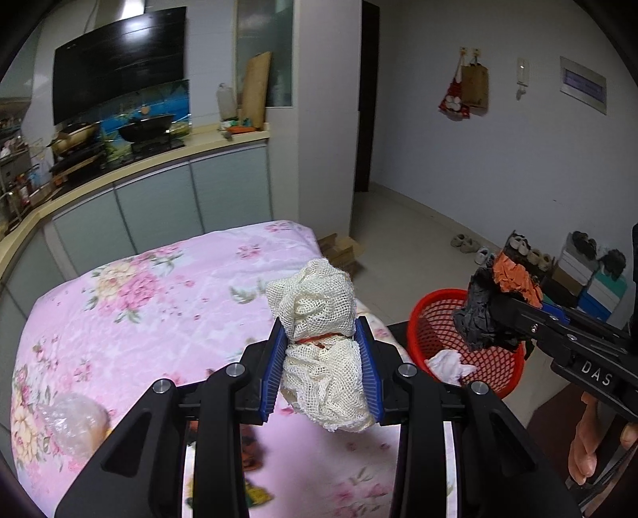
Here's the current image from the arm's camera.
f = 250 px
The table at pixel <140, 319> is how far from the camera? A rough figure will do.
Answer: 28 cm
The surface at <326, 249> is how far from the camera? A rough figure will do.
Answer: 121 cm
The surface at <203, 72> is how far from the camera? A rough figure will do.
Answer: 103 cm
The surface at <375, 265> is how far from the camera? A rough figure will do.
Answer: 148 cm
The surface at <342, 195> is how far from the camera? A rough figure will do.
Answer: 115 cm
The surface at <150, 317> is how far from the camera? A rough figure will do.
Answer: 29 cm
